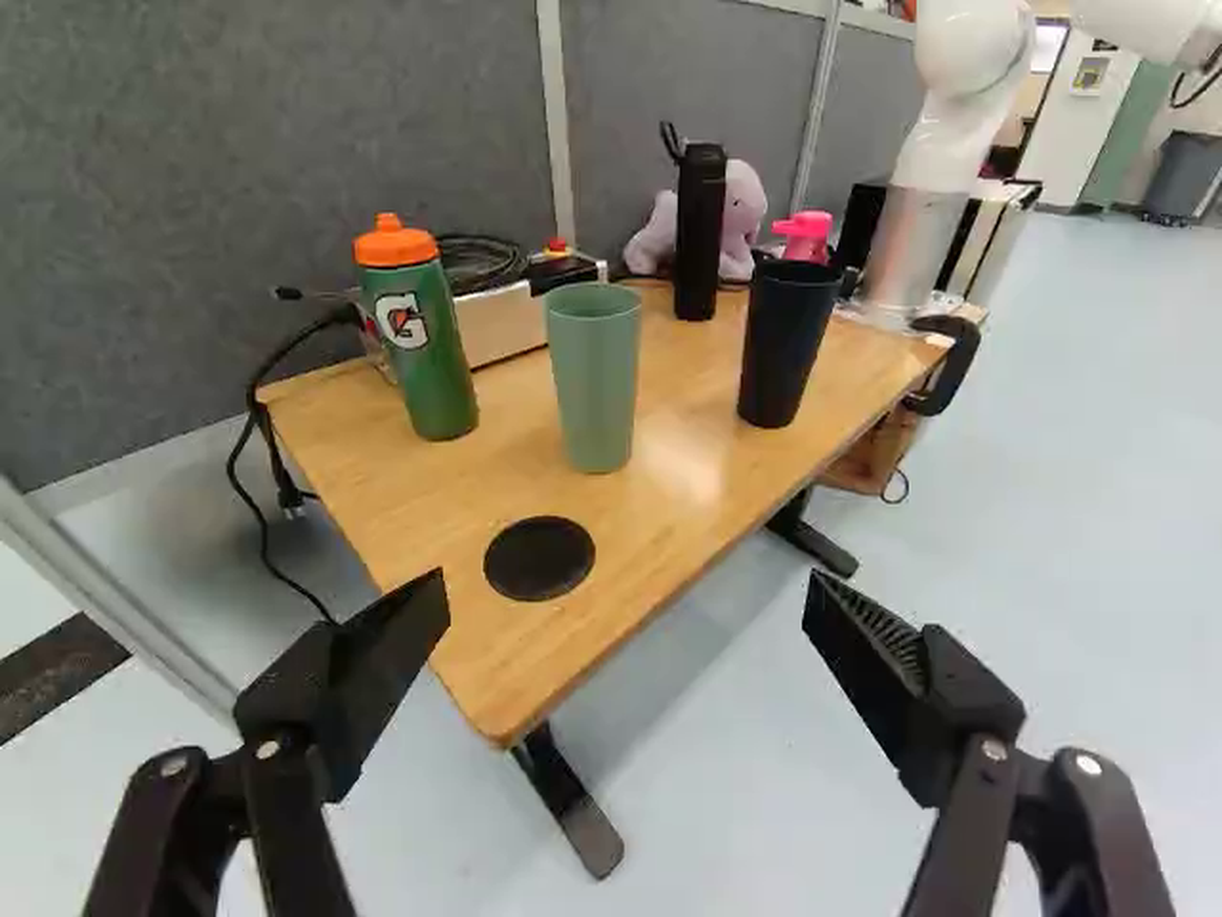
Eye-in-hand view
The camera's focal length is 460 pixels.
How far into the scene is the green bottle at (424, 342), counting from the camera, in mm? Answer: 438 mm
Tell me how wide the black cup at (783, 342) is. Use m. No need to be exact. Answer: 0.07 m
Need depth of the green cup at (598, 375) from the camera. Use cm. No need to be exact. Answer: 39 cm
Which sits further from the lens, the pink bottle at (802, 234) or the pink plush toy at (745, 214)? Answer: The pink plush toy
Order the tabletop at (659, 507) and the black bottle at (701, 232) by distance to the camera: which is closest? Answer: The tabletop
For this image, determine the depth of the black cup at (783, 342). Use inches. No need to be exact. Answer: 18 in
